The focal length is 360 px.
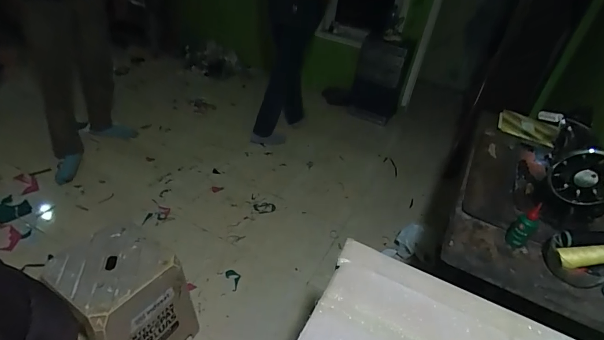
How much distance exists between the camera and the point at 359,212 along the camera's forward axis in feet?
6.47

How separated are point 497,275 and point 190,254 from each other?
1.22 meters

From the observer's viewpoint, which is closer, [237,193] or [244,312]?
[244,312]

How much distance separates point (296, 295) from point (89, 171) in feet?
4.02

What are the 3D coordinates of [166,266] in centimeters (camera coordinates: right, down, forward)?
(-39.5, 28.2, 107.0)

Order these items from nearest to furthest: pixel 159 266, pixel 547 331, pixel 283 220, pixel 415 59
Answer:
pixel 547 331
pixel 159 266
pixel 283 220
pixel 415 59

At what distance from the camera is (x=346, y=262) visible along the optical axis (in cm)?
72.3

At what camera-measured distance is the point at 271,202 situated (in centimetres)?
190.9

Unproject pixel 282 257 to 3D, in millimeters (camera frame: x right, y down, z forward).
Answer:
(-88, 402, 1672)

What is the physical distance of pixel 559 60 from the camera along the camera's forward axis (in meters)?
1.90

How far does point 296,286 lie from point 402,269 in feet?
3.00

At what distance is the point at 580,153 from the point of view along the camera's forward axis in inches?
29.18

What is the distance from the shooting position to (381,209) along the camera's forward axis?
2.01 metres

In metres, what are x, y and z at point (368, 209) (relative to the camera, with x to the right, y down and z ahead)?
(0.363, 0.219, 1.980)

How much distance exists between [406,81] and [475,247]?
1798 millimetres

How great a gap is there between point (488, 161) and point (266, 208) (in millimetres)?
1142

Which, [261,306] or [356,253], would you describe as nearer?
[356,253]

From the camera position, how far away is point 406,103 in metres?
2.62

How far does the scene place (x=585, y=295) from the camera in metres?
0.72

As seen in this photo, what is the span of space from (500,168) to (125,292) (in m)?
1.07

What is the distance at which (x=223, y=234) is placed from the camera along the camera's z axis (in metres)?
1.71

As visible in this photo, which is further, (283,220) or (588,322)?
(283,220)

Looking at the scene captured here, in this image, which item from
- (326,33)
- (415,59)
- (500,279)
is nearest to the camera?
(500,279)
